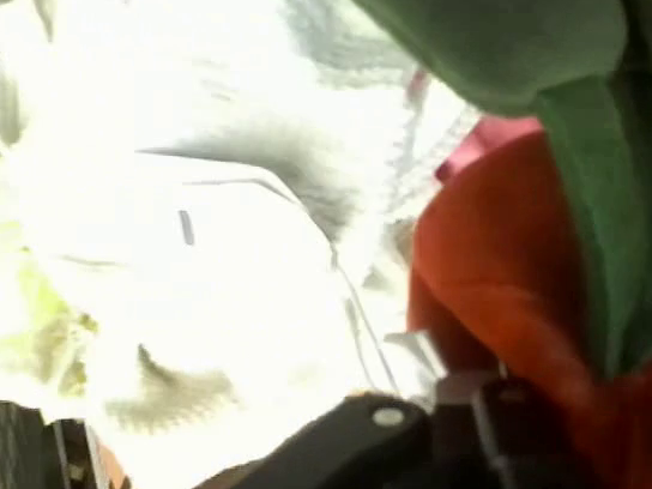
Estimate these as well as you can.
Depth estimate for the orange plush located at (517,247), please. Report lengths in inches. Number only.
Answer:
6
Report the depth value at point (463,320). Report lengths in inches. Number only.
Answer:
6
